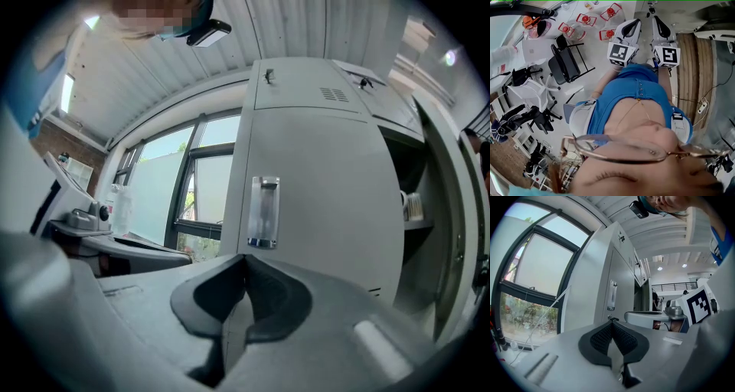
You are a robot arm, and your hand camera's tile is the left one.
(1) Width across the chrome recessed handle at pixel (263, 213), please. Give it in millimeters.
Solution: 42 mm
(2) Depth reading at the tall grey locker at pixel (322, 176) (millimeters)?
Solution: 159 mm
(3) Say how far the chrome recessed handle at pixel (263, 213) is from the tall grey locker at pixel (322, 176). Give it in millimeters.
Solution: 108 mm
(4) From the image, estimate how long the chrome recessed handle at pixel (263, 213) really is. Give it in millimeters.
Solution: 108 mm
